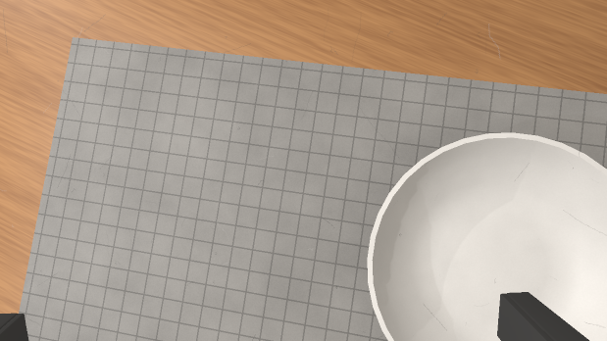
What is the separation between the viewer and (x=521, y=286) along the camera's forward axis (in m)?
0.271

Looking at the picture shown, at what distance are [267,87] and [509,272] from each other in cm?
20.3

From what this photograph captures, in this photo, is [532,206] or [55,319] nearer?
[532,206]

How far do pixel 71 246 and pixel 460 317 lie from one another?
27.6 cm

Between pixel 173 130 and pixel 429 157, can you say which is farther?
pixel 173 130

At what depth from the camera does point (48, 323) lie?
12.33 inches

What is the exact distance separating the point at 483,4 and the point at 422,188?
137 mm

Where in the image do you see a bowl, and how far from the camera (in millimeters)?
(496, 242), 275 millimeters

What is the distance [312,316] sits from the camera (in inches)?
11.41

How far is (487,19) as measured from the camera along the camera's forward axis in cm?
29.3

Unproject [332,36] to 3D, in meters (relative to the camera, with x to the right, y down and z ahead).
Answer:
(0.021, -0.095, 0.306)

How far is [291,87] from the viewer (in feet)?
1.004

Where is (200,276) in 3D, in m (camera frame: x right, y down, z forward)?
(-0.072, 0.074, 0.302)

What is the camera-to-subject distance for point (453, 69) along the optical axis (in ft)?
0.961

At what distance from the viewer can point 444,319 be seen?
10.75 inches

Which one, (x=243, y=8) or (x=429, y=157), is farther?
(x=243, y=8)

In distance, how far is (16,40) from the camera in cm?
33.8

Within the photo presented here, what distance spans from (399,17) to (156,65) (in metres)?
0.180
